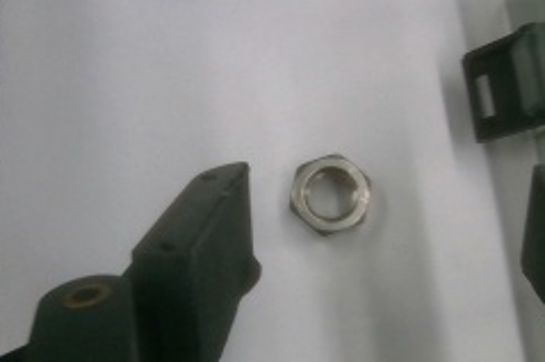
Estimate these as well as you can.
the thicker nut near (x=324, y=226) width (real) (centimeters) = 2.2
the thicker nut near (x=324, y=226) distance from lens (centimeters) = 13.2
